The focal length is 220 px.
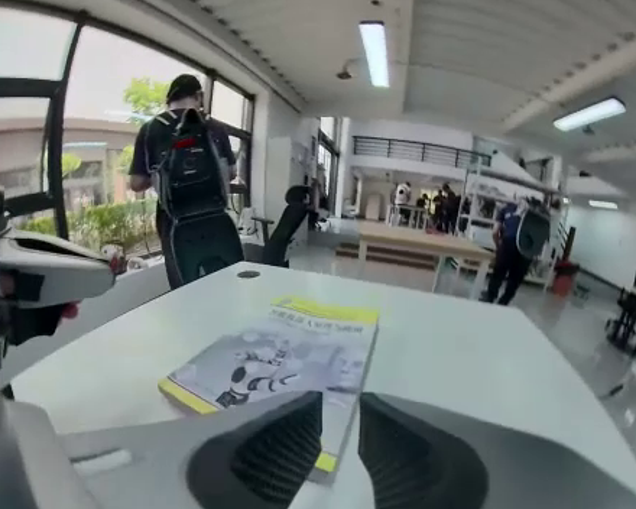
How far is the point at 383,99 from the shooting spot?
3.40 metres

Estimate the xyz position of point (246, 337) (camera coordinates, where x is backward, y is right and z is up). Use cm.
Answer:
(-26.6, -9.5, -10.5)

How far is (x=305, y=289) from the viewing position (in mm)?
476

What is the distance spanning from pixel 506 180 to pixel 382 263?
8.835ft

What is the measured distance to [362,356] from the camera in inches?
9.34

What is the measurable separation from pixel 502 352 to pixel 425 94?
400.1cm

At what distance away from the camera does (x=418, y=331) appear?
1.088 ft

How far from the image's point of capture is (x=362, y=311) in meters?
0.34

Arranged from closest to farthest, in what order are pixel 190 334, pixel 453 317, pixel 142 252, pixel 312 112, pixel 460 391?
pixel 460 391, pixel 190 334, pixel 453 317, pixel 142 252, pixel 312 112

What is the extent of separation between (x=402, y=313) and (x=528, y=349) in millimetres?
254

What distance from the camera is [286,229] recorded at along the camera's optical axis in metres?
1.75

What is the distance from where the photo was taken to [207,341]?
0.29 m

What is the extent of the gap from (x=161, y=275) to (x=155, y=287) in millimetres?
129

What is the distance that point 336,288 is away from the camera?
0.49 metres

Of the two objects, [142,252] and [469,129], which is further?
[469,129]

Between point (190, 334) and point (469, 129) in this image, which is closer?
point (190, 334)

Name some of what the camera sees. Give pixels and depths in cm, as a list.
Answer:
- book (275, 357): 23.4 cm

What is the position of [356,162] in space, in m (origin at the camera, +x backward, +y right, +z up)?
(-5.418, 0.937, 2.364)
